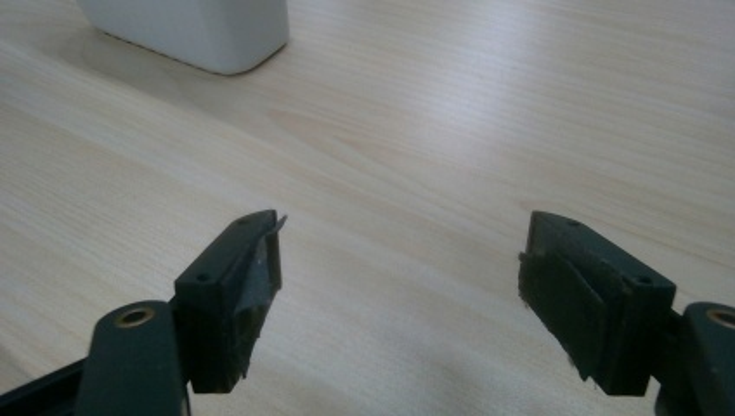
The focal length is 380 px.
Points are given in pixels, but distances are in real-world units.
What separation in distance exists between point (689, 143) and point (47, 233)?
0.33 meters

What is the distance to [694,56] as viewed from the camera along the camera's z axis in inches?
10.70

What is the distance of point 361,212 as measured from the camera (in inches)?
6.99

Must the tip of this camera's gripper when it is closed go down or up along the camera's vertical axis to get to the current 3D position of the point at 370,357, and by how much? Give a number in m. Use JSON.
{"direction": "down", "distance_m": 0.048}

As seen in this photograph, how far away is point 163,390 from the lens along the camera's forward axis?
0.05 meters

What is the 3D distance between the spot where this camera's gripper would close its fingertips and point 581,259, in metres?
0.05

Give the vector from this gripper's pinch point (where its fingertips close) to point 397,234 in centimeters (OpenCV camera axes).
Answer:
(0.5, 0.6, 5.8)

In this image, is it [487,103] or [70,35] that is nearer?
[487,103]

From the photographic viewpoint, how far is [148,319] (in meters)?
0.06

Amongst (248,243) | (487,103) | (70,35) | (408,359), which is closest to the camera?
(248,243)

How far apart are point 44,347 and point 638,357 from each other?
0.18 m

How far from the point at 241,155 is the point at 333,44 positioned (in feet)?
0.40

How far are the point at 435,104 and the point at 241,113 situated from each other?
11.6 cm

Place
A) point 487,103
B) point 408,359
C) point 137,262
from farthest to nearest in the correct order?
point 487,103, point 137,262, point 408,359

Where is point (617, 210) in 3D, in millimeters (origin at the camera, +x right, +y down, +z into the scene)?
(122, 1, 182)

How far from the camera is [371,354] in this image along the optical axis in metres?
0.14

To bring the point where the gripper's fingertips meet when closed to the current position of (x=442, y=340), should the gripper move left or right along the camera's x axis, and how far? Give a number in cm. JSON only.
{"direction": "right", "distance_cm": 2.0}

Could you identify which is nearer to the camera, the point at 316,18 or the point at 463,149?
the point at 463,149

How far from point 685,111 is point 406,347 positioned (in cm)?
23.2

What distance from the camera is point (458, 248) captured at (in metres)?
0.17

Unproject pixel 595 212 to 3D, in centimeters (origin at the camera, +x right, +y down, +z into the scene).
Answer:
(11.0, 0.2, 18.1)

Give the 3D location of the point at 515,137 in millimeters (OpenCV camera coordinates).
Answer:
(84, -40, 212)

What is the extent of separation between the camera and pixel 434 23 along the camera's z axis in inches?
11.48

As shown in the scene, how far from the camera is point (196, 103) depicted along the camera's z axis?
0.22m

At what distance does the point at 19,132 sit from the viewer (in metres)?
0.21

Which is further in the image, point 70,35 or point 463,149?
point 70,35

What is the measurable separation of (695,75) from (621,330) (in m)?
0.29
